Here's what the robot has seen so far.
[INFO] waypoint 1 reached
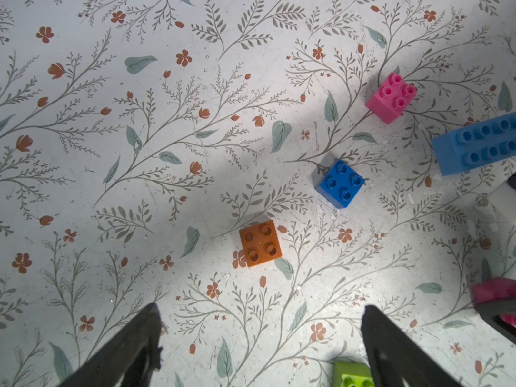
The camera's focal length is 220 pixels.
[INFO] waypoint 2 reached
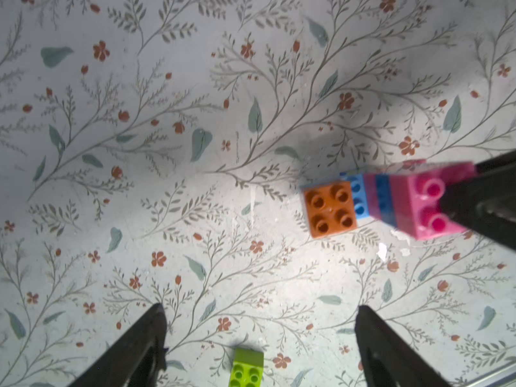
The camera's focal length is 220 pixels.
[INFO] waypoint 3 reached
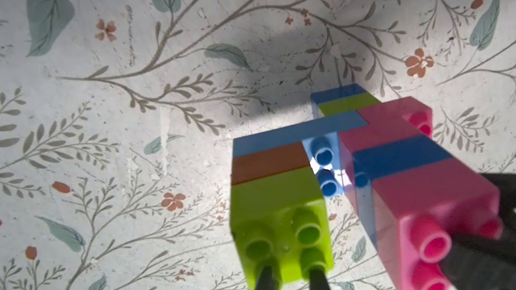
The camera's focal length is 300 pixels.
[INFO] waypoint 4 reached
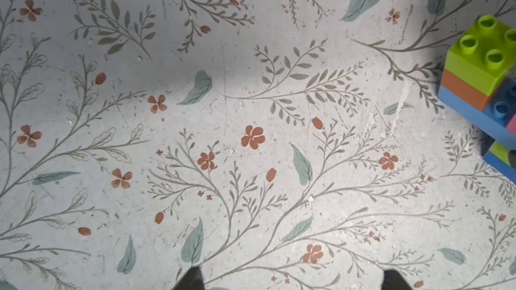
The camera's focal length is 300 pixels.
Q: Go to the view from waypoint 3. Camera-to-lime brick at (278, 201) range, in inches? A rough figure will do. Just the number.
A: 4
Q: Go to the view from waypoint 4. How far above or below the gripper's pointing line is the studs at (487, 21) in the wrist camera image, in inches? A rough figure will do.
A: 2 up
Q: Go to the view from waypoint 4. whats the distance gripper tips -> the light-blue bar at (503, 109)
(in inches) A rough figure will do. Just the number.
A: 7
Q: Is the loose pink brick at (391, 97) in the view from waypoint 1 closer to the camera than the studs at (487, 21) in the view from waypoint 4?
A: No
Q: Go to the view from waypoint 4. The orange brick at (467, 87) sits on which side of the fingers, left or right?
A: right
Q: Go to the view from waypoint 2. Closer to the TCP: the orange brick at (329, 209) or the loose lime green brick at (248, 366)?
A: orange brick
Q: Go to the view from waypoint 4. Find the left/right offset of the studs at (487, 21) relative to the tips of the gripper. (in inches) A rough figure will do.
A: 4 right
